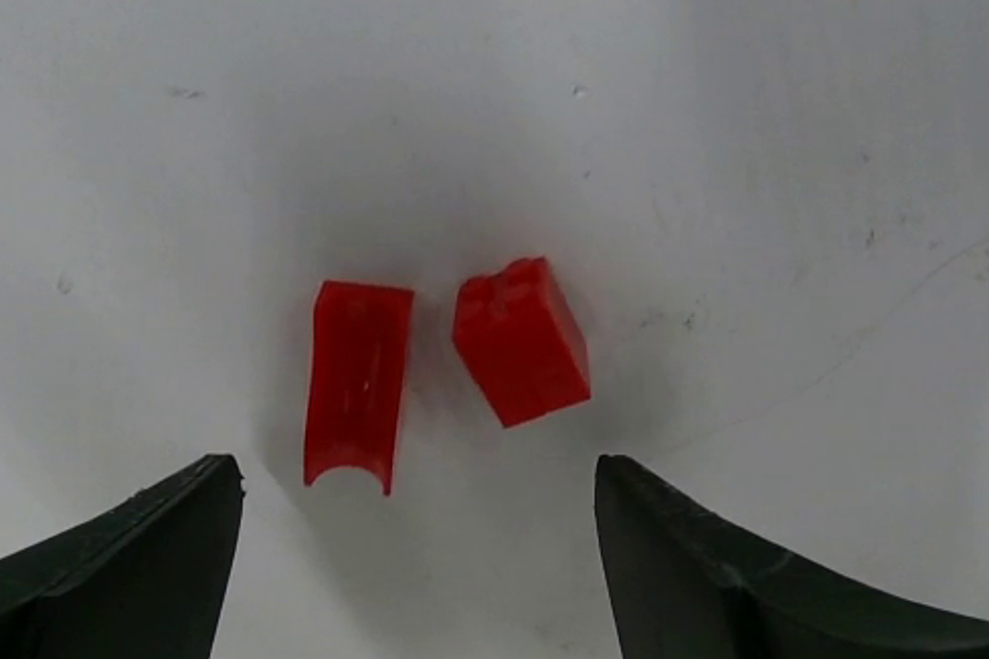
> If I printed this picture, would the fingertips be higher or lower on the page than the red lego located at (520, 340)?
Lower
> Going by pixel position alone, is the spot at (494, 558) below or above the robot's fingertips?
Below
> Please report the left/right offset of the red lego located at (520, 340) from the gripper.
Right 0.7 inches
